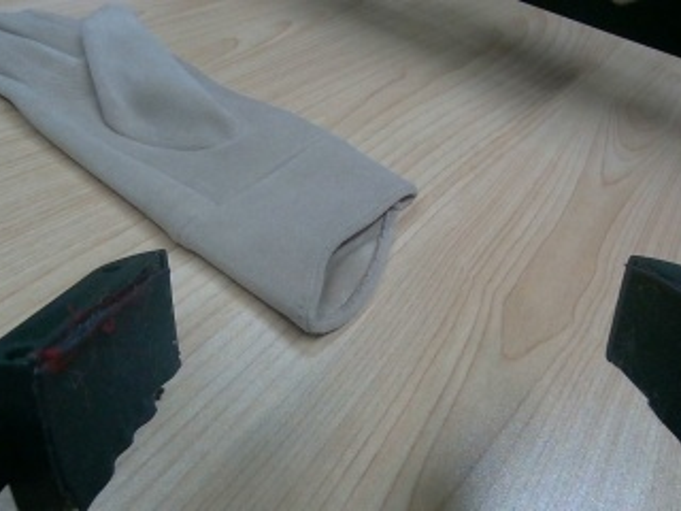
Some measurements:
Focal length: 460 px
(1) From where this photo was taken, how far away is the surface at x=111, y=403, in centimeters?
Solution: 6.7 centimeters.
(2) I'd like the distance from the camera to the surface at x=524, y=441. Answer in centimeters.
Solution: 12.6 centimeters.
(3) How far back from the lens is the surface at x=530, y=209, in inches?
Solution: 7.9 inches.
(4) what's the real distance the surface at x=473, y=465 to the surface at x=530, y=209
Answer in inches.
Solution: 4.7 inches.
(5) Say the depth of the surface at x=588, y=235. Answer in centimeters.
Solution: 19.3 centimeters.
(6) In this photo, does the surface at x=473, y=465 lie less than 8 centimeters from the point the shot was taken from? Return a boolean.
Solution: False
